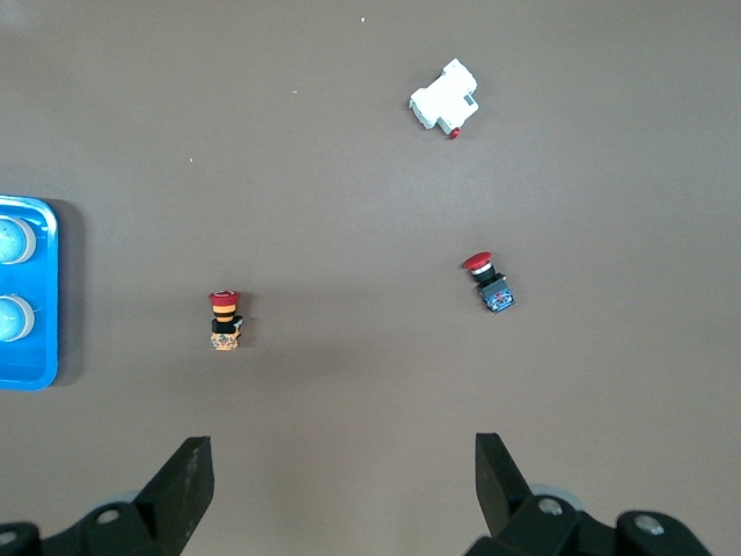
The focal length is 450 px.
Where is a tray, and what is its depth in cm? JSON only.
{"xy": [46, 290], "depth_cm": 62.5}
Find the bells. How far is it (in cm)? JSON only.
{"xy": [9, 240], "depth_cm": 58.5}
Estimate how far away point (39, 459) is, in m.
0.66
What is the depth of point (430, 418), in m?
0.64
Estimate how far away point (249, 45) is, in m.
0.58
